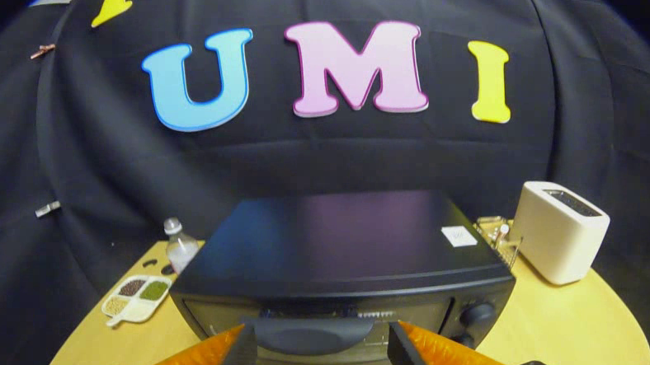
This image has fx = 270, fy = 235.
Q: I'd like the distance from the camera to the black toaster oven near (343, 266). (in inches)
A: The black toaster oven near (343, 266) sits about 8.8 in away.
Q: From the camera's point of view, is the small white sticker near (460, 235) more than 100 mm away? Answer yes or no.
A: yes
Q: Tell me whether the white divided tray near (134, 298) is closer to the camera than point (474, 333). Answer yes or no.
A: no
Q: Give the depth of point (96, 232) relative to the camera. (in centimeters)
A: Depth: 67.3 cm.
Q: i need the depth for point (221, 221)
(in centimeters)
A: About 76.5 cm.
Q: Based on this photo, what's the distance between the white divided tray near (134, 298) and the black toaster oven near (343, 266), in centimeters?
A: Roughly 47.8 cm.
